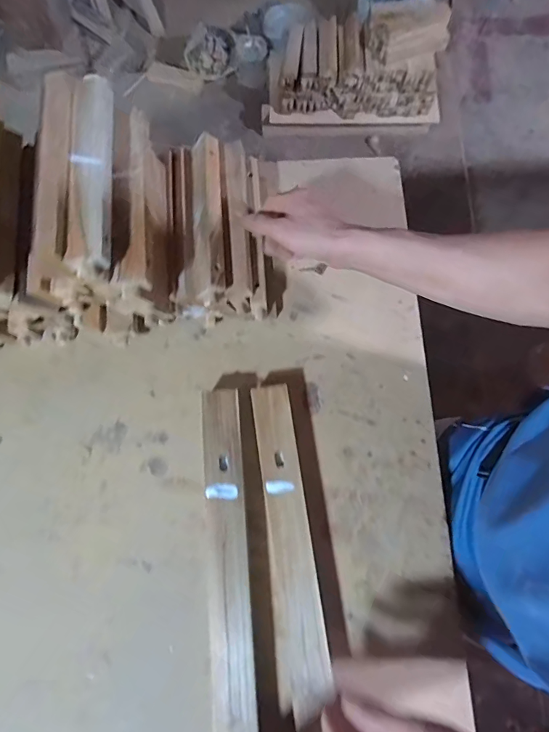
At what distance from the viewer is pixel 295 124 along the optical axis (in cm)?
156.4

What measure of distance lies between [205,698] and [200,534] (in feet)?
0.555

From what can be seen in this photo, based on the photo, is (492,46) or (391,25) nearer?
(391,25)

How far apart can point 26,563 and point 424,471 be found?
1.667 ft

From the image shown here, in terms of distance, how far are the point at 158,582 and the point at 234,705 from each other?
152 mm

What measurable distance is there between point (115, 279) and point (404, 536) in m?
0.446

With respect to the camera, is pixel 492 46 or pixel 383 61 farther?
pixel 492 46

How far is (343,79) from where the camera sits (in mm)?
1361

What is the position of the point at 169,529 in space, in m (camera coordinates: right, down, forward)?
(-0.133, 0.207, 0.518)

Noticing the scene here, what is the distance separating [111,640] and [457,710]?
0.398 metres

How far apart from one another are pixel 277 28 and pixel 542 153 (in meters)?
1.191

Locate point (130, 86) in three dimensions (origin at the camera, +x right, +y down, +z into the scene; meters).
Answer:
(-0.605, -1.172, 1.709)

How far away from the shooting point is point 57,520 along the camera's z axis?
0.513m

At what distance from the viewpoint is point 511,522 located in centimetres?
35.1

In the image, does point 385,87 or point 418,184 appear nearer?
point 385,87

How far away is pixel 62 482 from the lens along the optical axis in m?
0.523

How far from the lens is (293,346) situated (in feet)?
1.824

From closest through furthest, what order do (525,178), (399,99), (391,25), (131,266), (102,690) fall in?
(131,266) → (102,690) → (391,25) → (399,99) → (525,178)

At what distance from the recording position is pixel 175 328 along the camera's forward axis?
22.09 inches

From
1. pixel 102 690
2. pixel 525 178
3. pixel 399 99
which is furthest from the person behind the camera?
pixel 525 178

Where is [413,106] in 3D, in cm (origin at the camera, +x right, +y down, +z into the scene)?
(50.9, -95.0, 149.1)

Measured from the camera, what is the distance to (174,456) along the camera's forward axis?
0.524m

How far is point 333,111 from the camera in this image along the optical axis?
1.508 metres
